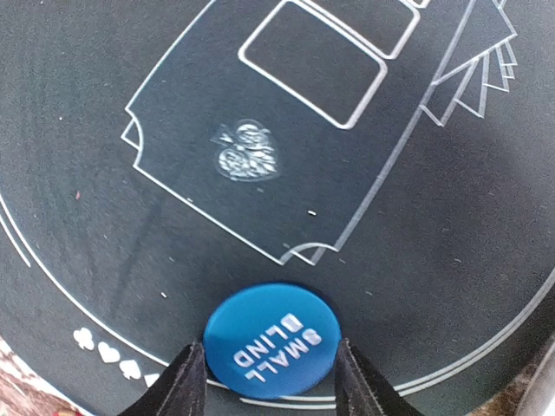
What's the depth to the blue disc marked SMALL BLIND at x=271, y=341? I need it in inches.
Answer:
3.8 inches
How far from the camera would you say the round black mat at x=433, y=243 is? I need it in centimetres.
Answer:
10.6 centimetres
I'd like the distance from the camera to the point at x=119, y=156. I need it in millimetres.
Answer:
89 millimetres
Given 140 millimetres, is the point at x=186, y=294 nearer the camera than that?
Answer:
yes
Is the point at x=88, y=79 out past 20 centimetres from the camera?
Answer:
no
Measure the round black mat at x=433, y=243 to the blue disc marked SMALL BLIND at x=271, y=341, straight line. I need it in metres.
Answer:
0.073 metres
